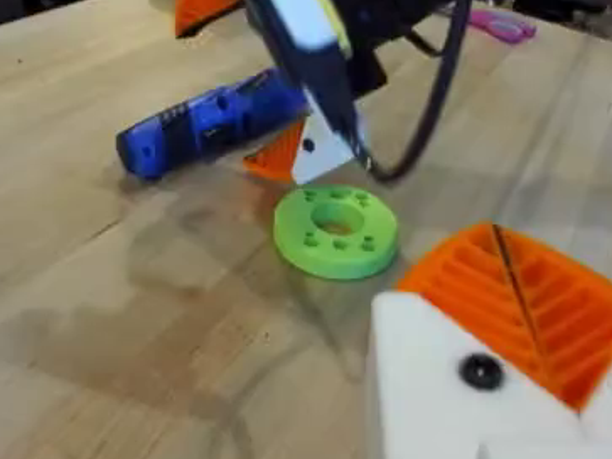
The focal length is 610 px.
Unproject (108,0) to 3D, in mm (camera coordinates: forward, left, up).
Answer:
(746, 234, 272)

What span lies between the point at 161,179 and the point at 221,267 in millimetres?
108

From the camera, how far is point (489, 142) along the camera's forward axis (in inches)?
23.03

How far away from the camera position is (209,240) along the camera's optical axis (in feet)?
1.406

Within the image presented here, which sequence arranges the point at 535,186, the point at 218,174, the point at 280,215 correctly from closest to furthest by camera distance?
the point at 280,215 → the point at 218,174 → the point at 535,186

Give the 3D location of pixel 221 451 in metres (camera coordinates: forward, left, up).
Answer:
(0.306, 0.041, -0.109)

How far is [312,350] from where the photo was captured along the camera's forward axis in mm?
361

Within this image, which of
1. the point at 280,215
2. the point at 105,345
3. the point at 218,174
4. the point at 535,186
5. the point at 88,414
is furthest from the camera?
the point at 535,186

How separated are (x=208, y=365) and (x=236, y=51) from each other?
0.428 m

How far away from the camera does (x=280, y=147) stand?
457 millimetres

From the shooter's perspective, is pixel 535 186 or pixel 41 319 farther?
pixel 535 186

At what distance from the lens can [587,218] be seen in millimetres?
502

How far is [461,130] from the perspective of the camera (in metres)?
0.596

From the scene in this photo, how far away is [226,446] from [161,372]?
0.191ft

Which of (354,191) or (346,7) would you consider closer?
(346,7)

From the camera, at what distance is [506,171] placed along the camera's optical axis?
0.548 meters

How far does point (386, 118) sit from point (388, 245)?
0.217m

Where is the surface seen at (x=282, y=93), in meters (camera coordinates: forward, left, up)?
(0.538, 0.020, 0.119)

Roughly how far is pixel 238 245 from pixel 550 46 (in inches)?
23.81

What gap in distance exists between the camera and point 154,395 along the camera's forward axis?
0.328 metres

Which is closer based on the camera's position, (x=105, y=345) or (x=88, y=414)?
(x=88, y=414)

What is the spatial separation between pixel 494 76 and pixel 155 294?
1.657ft

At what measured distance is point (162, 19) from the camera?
72.4 cm
